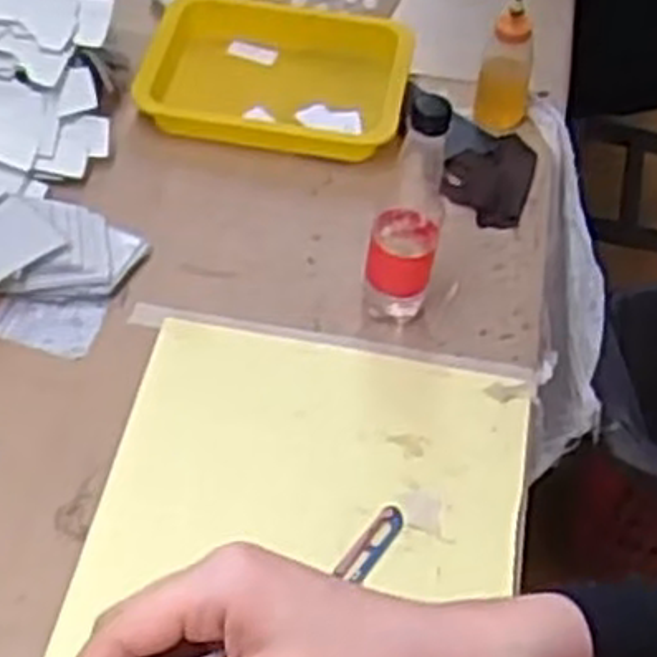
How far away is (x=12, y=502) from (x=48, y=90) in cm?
39.3

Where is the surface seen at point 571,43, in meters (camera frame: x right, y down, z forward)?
(0.274, -0.320, 1.321)

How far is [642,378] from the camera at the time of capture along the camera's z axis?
1.574 m

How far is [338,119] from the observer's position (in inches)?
44.20

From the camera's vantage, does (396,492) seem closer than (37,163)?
Yes

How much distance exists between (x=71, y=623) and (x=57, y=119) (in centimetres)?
47.9

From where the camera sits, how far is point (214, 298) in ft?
3.294

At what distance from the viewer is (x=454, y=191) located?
1.091m

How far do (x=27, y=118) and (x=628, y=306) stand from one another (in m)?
0.846

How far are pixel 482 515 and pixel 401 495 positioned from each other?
6.3 cm

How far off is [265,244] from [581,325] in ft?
1.273

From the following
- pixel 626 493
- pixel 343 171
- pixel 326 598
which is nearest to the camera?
pixel 326 598

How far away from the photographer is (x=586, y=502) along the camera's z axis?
153.8cm

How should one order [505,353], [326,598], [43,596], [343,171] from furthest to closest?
[343,171], [505,353], [43,596], [326,598]

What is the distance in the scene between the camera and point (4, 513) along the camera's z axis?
0.846m

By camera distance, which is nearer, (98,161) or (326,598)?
(326,598)

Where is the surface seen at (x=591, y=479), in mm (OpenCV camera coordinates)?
(344, 197, 1512)

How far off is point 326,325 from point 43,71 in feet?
1.128

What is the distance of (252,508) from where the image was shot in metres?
0.859

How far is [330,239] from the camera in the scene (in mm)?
1039

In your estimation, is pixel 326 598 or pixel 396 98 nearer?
pixel 326 598

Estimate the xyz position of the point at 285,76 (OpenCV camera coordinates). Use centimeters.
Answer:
(-4.4, -25.9, 121.3)

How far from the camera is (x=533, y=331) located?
99.9 centimetres
